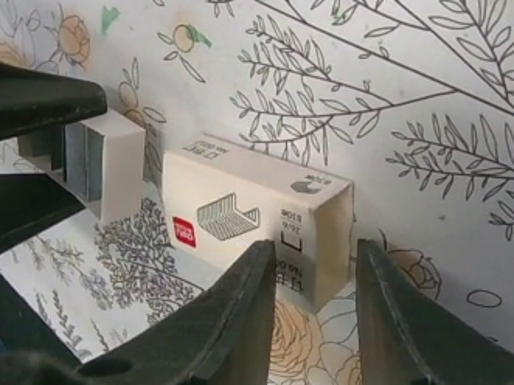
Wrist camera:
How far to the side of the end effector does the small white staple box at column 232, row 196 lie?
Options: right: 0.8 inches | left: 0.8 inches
left: 0.8 inches
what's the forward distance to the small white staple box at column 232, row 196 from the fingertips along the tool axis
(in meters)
0.016 meters
